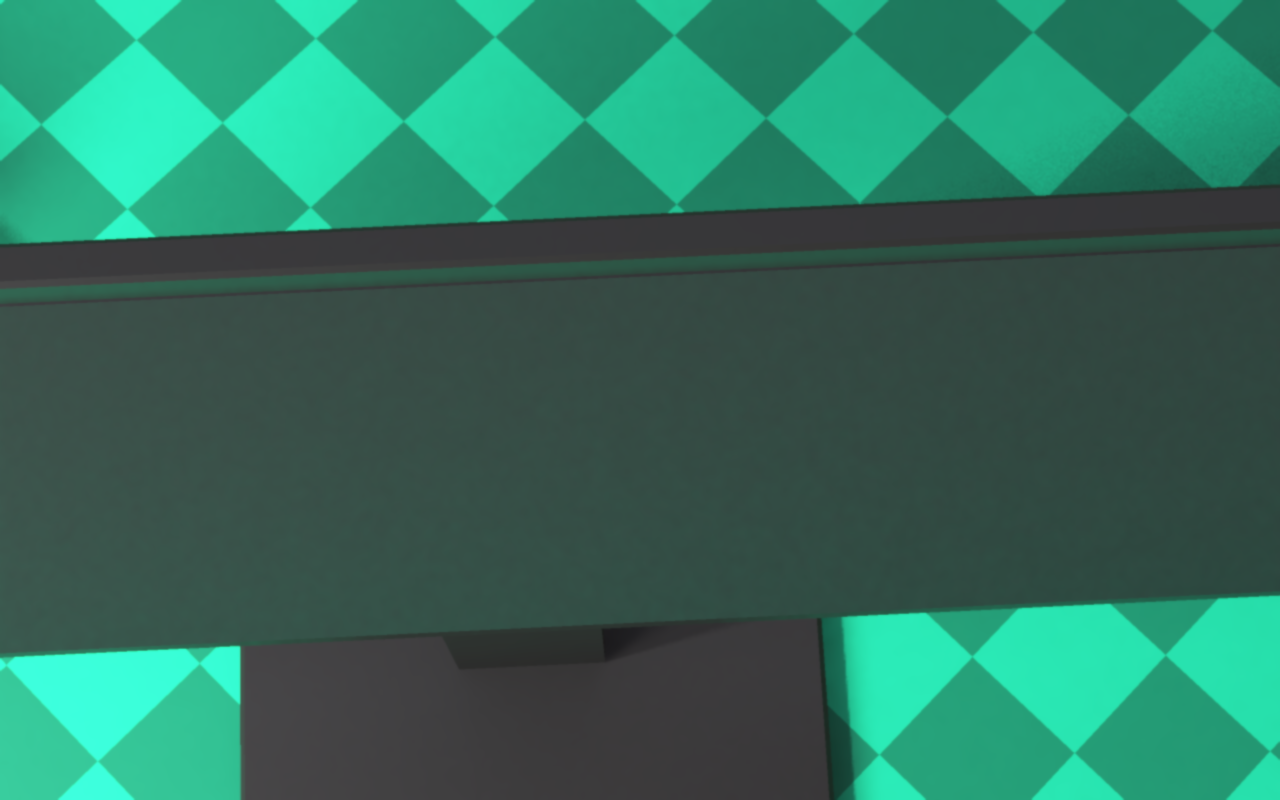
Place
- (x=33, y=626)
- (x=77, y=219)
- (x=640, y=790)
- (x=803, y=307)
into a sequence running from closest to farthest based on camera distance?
(x=803, y=307) < (x=33, y=626) < (x=640, y=790) < (x=77, y=219)

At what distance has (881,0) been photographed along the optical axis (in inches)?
37.51

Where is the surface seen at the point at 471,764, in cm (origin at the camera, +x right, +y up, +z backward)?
(-6.3, -13.5, -86.1)

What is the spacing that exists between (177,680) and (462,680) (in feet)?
0.359

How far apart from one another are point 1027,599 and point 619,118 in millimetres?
306

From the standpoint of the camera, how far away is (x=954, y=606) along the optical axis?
0.732 m

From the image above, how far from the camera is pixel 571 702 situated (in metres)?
0.867

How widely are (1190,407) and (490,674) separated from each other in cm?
41.8

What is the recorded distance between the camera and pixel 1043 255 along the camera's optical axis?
0.400m

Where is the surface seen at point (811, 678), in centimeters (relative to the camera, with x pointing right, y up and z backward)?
(6.4, -10.4, -86.9)

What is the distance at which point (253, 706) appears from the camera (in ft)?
2.843

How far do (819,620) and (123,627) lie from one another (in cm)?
28.6

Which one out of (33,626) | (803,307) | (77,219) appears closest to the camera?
(803,307)

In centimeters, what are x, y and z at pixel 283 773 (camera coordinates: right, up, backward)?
(-13.2, -13.9, -86.0)

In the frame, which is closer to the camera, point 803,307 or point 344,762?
point 803,307

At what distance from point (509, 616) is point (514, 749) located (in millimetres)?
164

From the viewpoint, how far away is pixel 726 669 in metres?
0.870

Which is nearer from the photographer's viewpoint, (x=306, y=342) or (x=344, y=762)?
(x=306, y=342)

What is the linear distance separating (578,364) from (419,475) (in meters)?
0.093

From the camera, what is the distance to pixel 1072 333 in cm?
44.5

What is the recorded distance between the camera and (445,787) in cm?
85.8

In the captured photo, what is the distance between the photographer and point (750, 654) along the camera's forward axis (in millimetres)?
871
